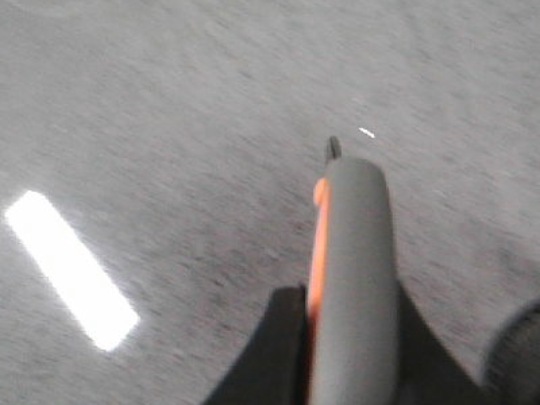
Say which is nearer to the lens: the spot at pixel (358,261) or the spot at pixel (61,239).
It looks like the spot at pixel (358,261) is nearer.

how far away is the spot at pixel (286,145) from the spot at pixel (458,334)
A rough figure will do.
My estimate is 19 centimetres.

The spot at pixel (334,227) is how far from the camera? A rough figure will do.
About 10 centimetres.

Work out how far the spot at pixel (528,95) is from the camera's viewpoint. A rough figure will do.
Close to 42 centimetres.

